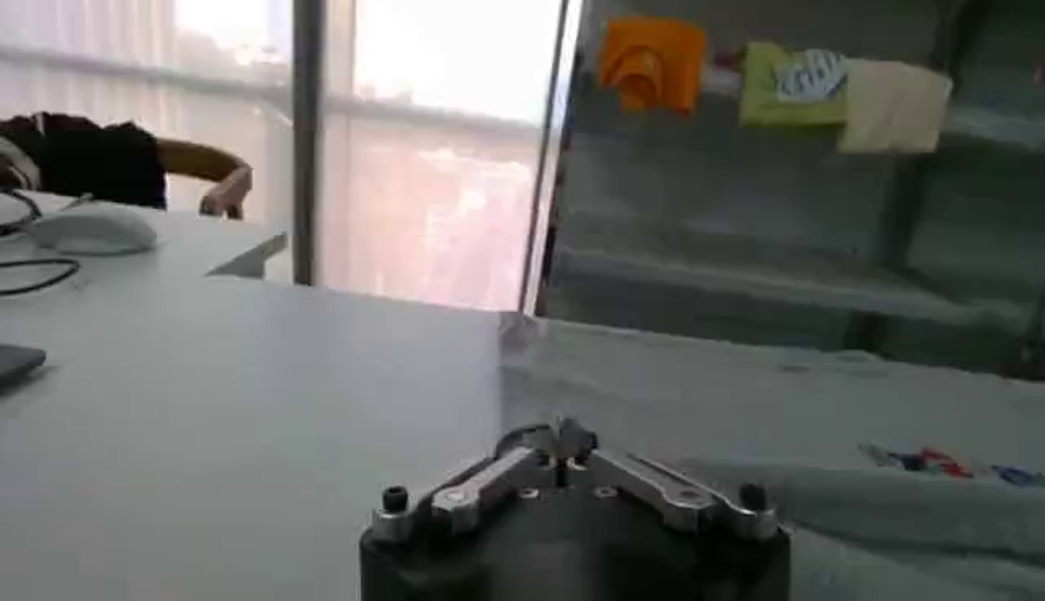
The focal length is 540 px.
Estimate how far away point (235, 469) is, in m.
0.270
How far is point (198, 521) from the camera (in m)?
0.236
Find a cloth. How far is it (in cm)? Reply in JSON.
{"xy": [655, 49], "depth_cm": 92.1}
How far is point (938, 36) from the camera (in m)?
1.280
